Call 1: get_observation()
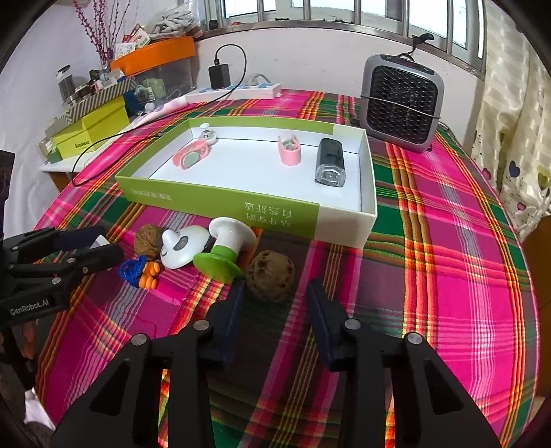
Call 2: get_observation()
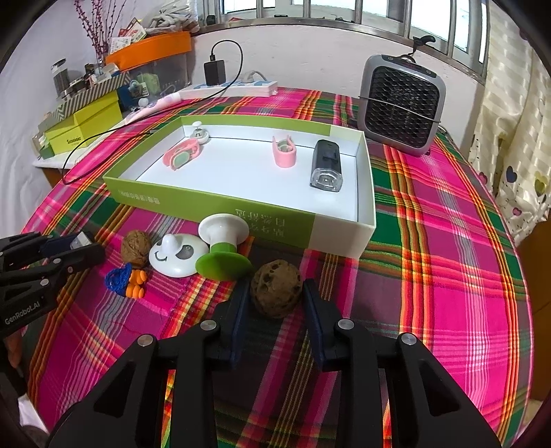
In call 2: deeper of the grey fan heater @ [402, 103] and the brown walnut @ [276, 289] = grey fan heater
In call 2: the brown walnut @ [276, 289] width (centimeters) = 3
